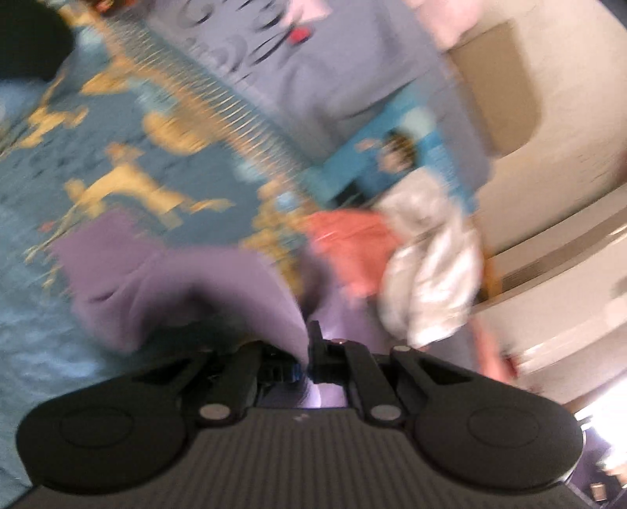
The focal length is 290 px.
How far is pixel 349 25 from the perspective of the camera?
1.642 ft

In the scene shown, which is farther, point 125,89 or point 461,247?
point 461,247

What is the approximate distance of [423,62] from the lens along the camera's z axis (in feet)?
1.839

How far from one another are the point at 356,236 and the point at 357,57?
420mm

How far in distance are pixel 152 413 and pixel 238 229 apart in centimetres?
32.8

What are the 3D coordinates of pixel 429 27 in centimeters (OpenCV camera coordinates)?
(32.0, -56.9, 50.9)

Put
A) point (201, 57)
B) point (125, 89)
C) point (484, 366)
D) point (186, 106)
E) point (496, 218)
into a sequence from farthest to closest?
point (496, 218)
point (484, 366)
point (201, 57)
point (186, 106)
point (125, 89)

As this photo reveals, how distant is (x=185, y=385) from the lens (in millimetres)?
68

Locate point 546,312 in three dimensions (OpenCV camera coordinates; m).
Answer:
(0.935, 0.213, 0.808)

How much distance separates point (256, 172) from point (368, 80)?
386 millimetres

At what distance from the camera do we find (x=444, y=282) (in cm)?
55.4

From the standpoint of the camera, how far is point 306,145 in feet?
2.140

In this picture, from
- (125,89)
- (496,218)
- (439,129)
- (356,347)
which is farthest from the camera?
(496,218)

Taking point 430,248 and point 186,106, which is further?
point 430,248

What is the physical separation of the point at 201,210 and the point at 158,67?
309mm

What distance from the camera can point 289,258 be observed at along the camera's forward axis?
0.435 meters

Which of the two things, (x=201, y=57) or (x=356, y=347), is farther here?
(x=201, y=57)

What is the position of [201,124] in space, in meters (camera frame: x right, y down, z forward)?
(-0.152, -0.201, 0.398)

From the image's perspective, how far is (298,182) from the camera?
0.566 metres

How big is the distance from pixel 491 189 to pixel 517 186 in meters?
0.134

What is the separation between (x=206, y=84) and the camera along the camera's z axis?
46.0 cm

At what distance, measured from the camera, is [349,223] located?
570 millimetres

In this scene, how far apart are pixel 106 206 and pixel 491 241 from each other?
1.463m
